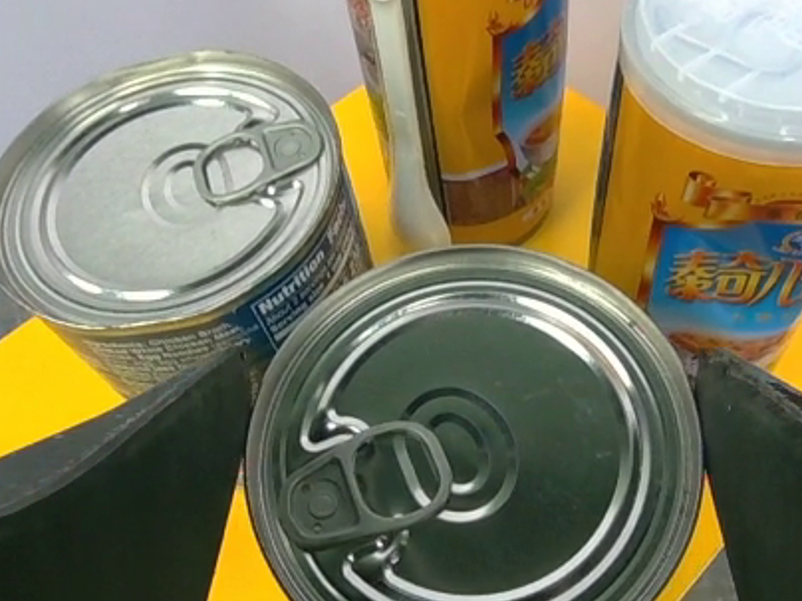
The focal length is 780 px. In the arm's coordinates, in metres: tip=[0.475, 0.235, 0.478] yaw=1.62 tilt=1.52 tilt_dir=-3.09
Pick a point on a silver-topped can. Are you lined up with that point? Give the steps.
Silver-topped can: pixel (171, 215)
Spot straight below the gripper: (468, 373)
Offset right in the image ~ -0.070 m
Offset up in the image ~ 0.046 m
Image right, in the arm's axes = (cos(yaw), sin(yaw)) = (cos(1.62), sin(1.62)) = (-0.049, 0.999)
Image up, in the arm's axes = (-sin(yaw), cos(yaw)) = (-0.999, -0.049)
Move = offset right * image right + offset up * image up = -0.070 * (-0.049, 0.999) + 0.046 * (-0.999, -0.049) = (-0.043, -0.072) m
Goal = tip + move = (0.475, 0.235) + (-0.043, -0.072) = (0.432, 0.163) m
Distance to move = sqrt((-0.043)**2 + (-0.072)**2) = 0.084 m
Lined up (within 0.02 m)? 0.084 >= 0.02, so no
